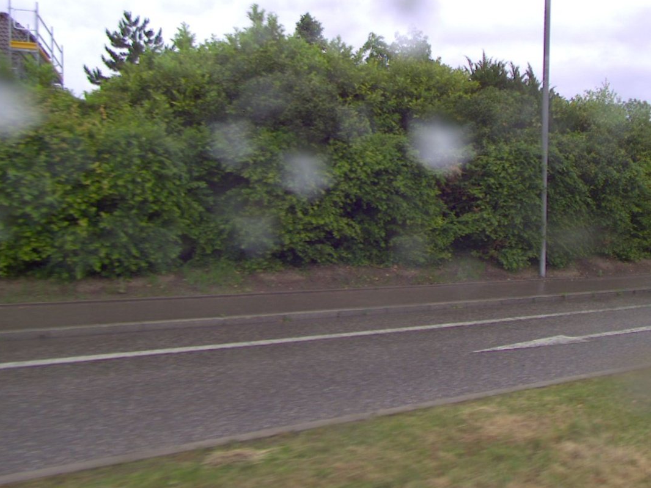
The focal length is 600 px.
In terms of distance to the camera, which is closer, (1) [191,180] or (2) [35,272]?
(2) [35,272]

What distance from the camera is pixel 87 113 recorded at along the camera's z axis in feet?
35.4

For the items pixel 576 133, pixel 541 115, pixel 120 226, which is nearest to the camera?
pixel 120 226

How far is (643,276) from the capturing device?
14783 mm

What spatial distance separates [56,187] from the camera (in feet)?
30.5

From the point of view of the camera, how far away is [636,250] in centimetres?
1709

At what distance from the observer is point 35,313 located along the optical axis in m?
8.96

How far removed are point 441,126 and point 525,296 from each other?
16.5 feet

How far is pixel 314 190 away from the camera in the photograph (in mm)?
11559

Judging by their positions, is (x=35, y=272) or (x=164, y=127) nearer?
(x=35, y=272)

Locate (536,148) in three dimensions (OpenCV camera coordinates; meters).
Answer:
(5.03, -2.18, 14.03)

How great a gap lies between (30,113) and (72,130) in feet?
2.05

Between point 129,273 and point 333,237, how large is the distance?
13.3 ft

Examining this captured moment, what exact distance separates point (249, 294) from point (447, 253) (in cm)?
515

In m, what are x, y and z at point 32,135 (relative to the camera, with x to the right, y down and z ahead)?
(-4.40, -1.58, 9.25)

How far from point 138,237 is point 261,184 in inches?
90.7

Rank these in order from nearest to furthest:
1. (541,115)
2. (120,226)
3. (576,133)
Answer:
(120,226) < (541,115) < (576,133)

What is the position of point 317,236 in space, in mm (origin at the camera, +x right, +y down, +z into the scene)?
(-156, -150, 12111)

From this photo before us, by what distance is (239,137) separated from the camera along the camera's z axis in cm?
1116

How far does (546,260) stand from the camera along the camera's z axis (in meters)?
14.9

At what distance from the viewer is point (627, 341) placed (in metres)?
7.48

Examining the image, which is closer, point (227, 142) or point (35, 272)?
point (35, 272)

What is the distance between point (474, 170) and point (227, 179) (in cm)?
586
